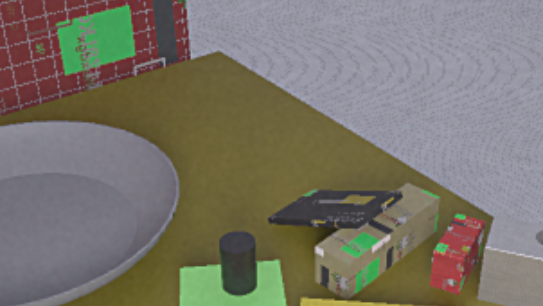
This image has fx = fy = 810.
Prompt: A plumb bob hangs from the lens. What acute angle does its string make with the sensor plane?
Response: 31°.

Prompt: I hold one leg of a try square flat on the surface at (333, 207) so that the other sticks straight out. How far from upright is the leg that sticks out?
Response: 24°.

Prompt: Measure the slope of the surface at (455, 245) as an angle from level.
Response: 1°.

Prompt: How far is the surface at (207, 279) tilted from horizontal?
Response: 0°.

